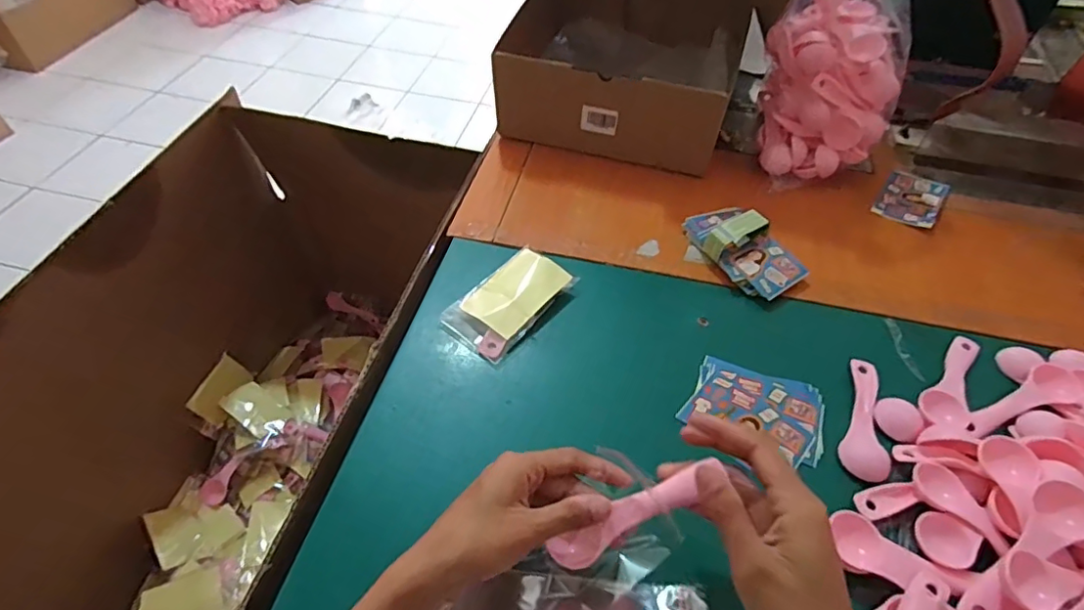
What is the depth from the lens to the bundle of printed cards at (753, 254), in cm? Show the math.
Opposite edges: (704, 213), (787, 290)
True size parallel to the image plane ~ 11.3 cm
Size in pixels = sqrt((787 - 704)**2 + (290 - 213)**2) = 113 px
Focal length ~ 560 px
Depth = focal length * true size / size in pixels = 560 * 11.3 / 113 = 56.0 cm
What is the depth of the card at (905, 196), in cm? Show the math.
Opposite edges: (881, 189), (942, 209)
True size parallel to the image plane ~ 7.2 cm
Size in pixels = sqrt((942 - 881)**2 + (209 - 189)**2) = 64 px
Depth = focal length * true size / size in pixels = 560 * 7.2 / 64 = 63.0 cm
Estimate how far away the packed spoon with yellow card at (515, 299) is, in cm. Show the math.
Opposite edges: (549, 258), (463, 344)
True size parallel to the image plane ~ 11.1 cm
Size in pixels = sqrt((549 - 463)**2 + (344 - 258)**2) = 122 px
Depth = focal length * true size / size in pixels = 560 * 11.1 / 122 = 51.0 cm
